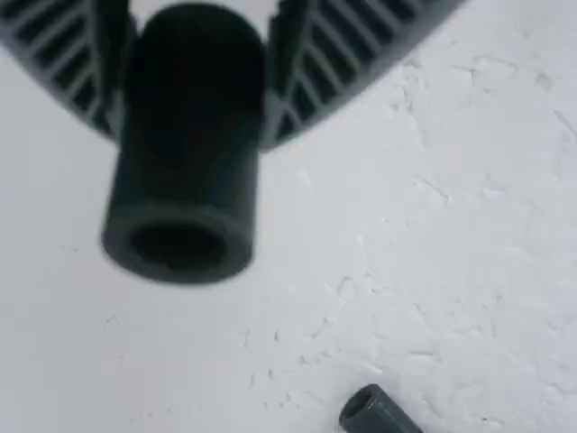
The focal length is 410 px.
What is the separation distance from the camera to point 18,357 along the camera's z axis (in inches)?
9.88

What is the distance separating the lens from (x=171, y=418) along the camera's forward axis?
0.240 metres

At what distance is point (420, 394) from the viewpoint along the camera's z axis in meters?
0.241
